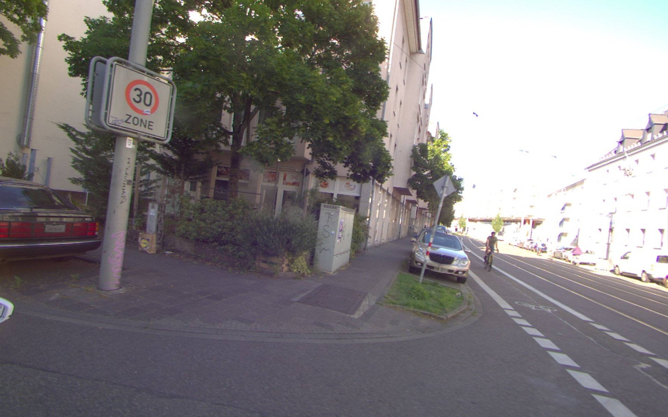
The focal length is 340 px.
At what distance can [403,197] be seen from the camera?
102ft

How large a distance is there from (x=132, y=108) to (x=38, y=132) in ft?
58.5

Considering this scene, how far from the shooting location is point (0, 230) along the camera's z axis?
15.7ft

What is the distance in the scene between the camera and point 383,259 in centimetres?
1381

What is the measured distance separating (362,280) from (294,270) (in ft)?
6.12

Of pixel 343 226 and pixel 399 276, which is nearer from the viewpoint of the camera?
pixel 343 226

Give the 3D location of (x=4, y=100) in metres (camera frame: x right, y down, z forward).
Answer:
(-15.56, -5.33, 16.13)

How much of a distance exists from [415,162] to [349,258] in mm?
13553

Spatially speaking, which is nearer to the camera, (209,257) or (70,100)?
(209,257)

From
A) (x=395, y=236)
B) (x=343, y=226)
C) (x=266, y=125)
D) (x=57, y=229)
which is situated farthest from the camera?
(x=395, y=236)

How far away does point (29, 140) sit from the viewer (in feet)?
55.6

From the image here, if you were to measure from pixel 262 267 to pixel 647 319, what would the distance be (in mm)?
9688

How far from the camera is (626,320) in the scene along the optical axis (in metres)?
8.24

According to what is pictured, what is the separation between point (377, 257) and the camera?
14.6 m

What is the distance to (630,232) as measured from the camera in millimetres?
31103

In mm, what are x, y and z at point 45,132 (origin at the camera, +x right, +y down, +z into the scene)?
(-15076, -4267, 17846)

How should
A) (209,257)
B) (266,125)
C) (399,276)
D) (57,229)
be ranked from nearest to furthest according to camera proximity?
(57,229) → (266,125) → (209,257) → (399,276)

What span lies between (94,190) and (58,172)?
13007 mm

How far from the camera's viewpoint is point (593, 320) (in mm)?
7811

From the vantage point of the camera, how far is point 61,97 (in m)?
18.3

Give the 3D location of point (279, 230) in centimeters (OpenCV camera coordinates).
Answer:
(-117, 25, 710)

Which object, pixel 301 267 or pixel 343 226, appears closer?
pixel 301 267

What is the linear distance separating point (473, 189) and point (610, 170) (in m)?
16.9
